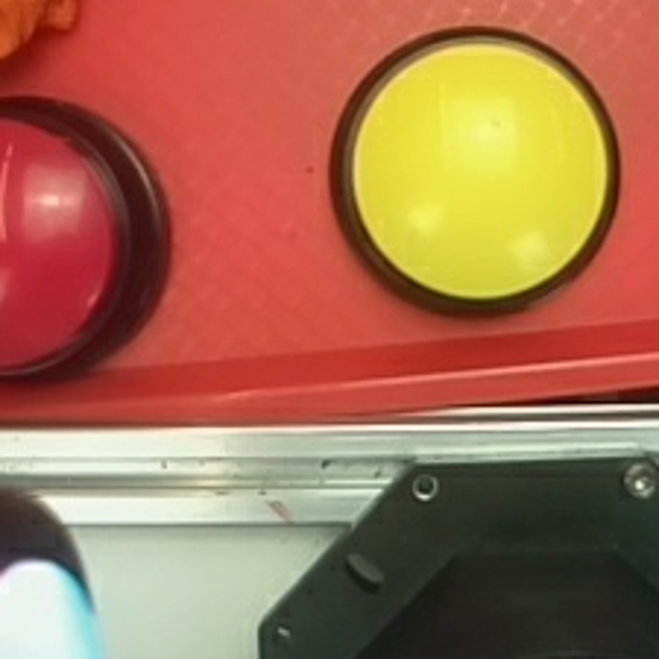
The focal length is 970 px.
To reach the yellow button at pixel column 473, row 165, which way would the red button at pixel column 4, row 244 need to slide across the image, right or left?
right

Is the measured width of the yellow button at pixel column 473, row 165 below 42 mm? Return a boolean.
false

